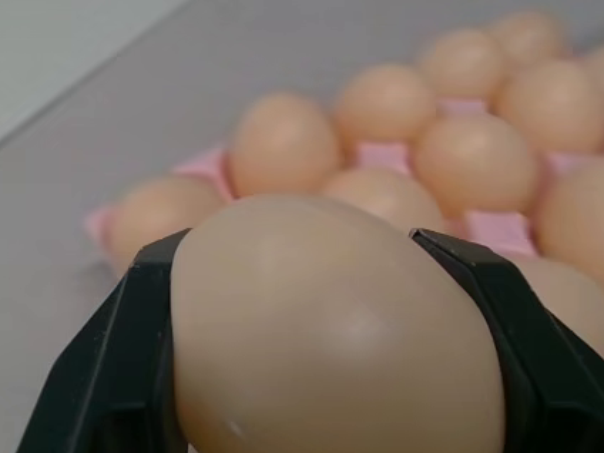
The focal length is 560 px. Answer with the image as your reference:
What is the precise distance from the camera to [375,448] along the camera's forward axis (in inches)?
2.50

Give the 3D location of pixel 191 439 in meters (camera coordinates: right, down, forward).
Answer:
(-0.014, 0.026, 0.069)

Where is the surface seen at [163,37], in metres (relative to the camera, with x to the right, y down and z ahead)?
(-0.077, -0.106, 0.306)

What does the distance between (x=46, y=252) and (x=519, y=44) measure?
208mm

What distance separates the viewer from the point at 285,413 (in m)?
0.064

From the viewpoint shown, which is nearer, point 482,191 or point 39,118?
point 482,191

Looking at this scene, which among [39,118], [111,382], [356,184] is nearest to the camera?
[111,382]

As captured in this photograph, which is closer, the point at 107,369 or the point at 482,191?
the point at 107,369

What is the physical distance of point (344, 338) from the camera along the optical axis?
64 millimetres

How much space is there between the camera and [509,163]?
0.171m

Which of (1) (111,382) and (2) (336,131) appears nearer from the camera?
(1) (111,382)

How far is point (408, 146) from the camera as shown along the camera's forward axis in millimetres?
189

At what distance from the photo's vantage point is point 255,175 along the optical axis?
0.577 feet

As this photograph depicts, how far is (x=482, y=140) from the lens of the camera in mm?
173

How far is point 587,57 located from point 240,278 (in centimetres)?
22.4

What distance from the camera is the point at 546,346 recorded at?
6.9cm

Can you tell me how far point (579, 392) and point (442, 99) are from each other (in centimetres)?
17.1

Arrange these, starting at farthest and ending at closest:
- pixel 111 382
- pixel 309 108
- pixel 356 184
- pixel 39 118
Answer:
pixel 39 118, pixel 309 108, pixel 356 184, pixel 111 382

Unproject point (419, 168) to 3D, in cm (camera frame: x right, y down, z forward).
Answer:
(3.6, -1.8, 17.9)

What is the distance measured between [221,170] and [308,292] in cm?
12.1

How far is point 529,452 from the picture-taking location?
0.211 ft

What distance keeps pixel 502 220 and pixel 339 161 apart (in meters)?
0.052
